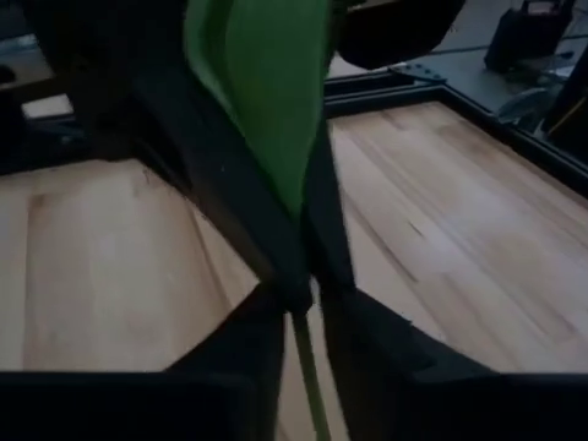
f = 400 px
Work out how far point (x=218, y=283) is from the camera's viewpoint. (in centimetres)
Roughly 30.0 cm

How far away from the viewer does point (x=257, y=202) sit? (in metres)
Roughly 0.081 m

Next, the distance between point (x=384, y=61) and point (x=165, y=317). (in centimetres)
Roughly 21.5 cm

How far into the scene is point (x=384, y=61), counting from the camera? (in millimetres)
Roughly 154 mm

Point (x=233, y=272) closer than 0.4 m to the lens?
Yes

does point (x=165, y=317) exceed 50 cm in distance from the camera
No

